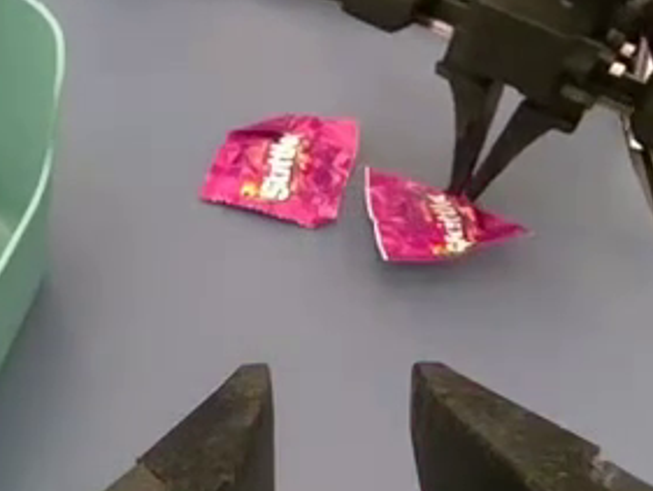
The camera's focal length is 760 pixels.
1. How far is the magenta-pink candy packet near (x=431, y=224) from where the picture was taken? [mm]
~385 millimetres
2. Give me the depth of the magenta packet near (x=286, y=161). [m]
~0.417 metres
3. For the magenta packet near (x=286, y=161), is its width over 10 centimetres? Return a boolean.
false
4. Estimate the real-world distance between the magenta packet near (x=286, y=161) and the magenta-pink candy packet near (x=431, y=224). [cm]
~8.8 centimetres
